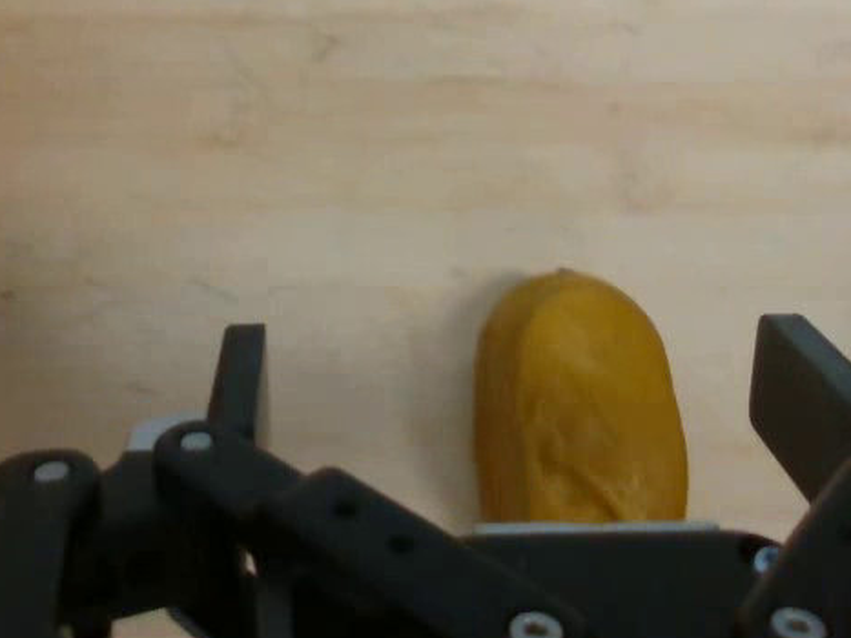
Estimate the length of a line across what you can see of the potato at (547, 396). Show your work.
Real span ≈ 5.9 cm
Edge pixels: (472, 396), (675, 396)
Apparent span = 675 − 472 = 203 px
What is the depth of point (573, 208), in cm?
35.6
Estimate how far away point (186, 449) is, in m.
0.135
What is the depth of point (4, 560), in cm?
11.1
